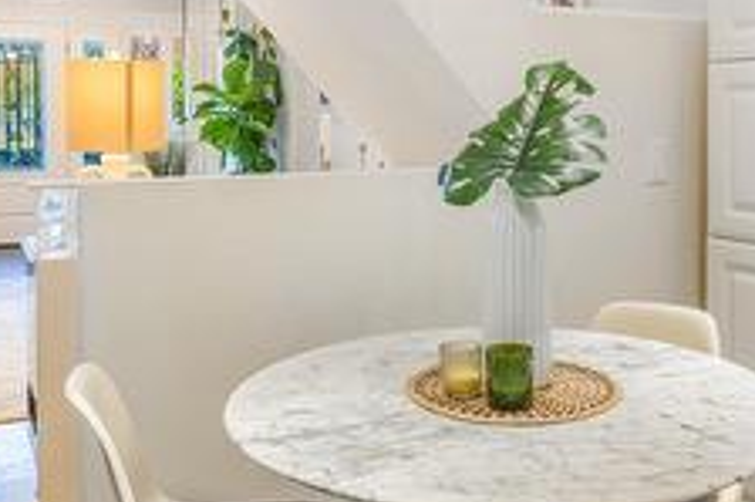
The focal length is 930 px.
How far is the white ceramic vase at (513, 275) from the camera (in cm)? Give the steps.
Opposite edges: (529, 200), (535, 385)
True span ≈ 34.0 cm
Apparent span = √((535 − 529)² + (385 − 200)²) = 185 px
Distance from the camera = focal length × true span / apparent span = 930 × 34.0 / 185 = 170.9 cm
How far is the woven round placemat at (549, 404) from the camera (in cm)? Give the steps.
Opposite edges: (408, 397), (618, 391)
True span ≈ 36.8 cm
Apparent span = √((618 − 408)² + (397 − 391)²) = 210 px
Distance from the camera = focal length × true span / apparent span = 930 × 36.8 / 210 = 163.0 cm
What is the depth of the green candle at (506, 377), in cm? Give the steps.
Opposite edges: (509, 340), (509, 413)
True span ≈ 12.3 cm
Apparent span = 413 − 340 = 73 px
Distance from the camera = focal length × true span / apparent span = 930 × 12.3 / 73 = 156.7 cm
